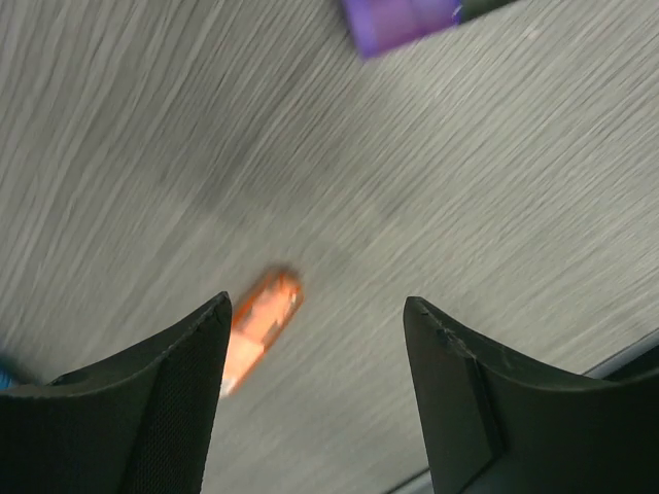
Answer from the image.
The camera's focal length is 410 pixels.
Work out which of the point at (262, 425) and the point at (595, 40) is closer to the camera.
point at (595, 40)
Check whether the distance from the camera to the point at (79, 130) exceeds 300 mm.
No.
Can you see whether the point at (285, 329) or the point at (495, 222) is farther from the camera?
point at (285, 329)
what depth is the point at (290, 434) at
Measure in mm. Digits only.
267
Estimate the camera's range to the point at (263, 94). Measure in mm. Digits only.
149
